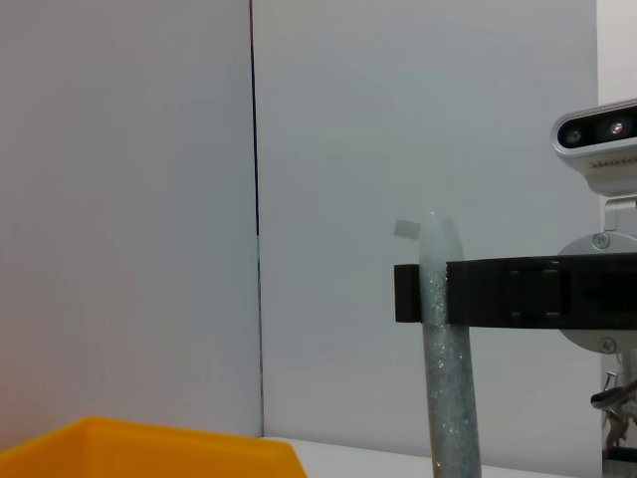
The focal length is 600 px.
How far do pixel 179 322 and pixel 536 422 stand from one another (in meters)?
0.40

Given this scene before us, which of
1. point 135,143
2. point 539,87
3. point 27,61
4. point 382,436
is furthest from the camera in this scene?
point 382,436

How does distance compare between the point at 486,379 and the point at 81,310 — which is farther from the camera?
the point at 486,379

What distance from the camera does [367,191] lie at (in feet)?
2.40

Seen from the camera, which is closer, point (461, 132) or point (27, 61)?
point (27, 61)

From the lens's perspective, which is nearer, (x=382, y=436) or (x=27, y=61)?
(x=27, y=61)

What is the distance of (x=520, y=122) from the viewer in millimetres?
662

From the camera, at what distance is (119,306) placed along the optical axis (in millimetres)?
564

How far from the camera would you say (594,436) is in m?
0.65

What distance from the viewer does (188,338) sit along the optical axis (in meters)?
0.66

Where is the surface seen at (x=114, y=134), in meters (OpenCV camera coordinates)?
(-0.181, -0.098, 0.562)

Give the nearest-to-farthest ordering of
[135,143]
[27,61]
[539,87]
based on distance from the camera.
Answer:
[27,61] < [135,143] < [539,87]

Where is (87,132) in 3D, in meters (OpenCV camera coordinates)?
(-0.195, -0.095, 0.532)

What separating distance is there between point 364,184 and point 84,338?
36.5cm

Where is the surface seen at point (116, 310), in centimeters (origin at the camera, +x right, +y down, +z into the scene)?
(-17.9, 6.3, 56.1)

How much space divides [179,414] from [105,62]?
36.0 cm

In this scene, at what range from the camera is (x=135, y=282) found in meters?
0.58

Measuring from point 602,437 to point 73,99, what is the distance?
2.036 ft

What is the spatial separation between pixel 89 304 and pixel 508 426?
464mm

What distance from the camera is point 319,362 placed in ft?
2.51

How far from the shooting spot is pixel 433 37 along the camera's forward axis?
0.69m

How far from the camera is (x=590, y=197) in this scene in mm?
641

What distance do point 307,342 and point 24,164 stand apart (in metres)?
0.41
